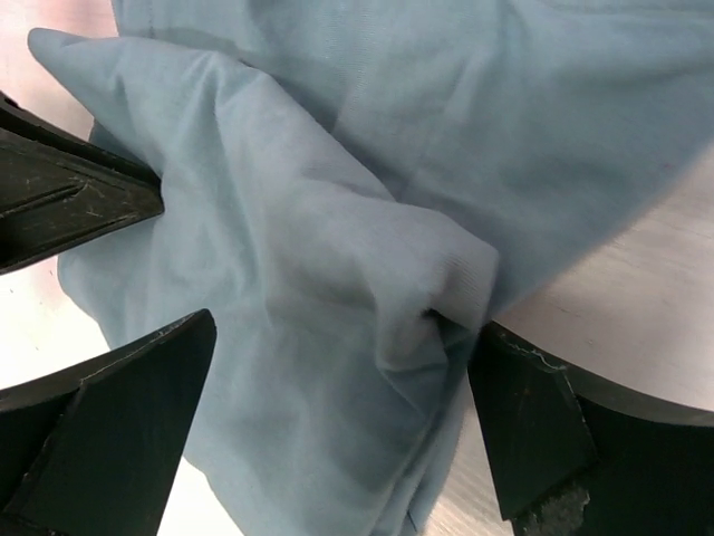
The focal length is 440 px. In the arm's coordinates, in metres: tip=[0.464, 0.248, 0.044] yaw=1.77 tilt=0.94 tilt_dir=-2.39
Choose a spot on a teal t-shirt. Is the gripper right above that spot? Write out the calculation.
Teal t-shirt: at (314, 257)
Spot straight below the gripper: (338, 323)
Gap right in the picture: about 0.010 m, ignoring height (the point only appears left of the landing spot because of the viewpoint)
Gap up in the picture: about 0.024 m
Picture right, in the arm's axes = (cos(yaw), sin(yaw)) = (cos(1.77), sin(1.77)) = (-0.198, 0.980)
Picture up, in the arm's axes = (-sin(yaw), cos(yaw)) = (-0.980, -0.198)
Move = gap right * picture right + gap up * picture up = 0.010 * (-0.198, 0.980) + 0.024 * (-0.980, -0.198) = (-0.025, 0.005) m
New position = tip + move = (0.464, 0.248) + (-0.025, 0.005) = (0.439, 0.253) m
Length of the move = sqrt((-0.025)^2 + 0.005^2) = 0.025 m
Lined up (within 0.02 m)? 0.025 >= 0.02, so no
